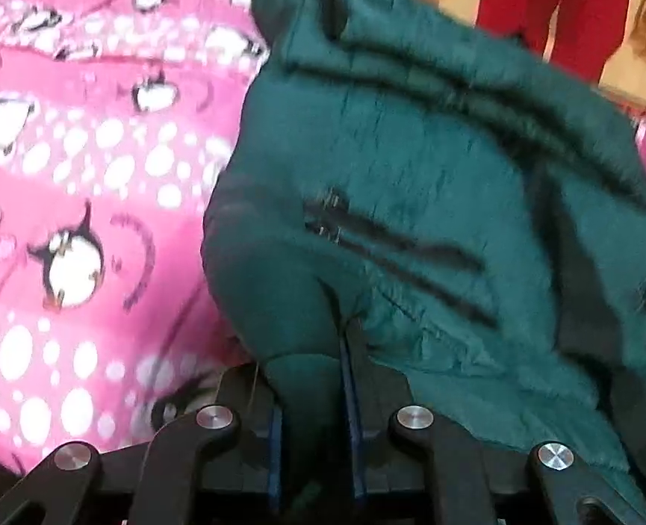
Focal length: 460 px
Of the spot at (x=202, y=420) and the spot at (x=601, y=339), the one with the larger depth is the spot at (x=601, y=339).
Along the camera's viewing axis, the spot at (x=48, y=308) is 195 mm out.
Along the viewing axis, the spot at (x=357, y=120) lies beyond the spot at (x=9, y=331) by 115 mm.
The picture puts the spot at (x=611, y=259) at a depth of 310 mm.
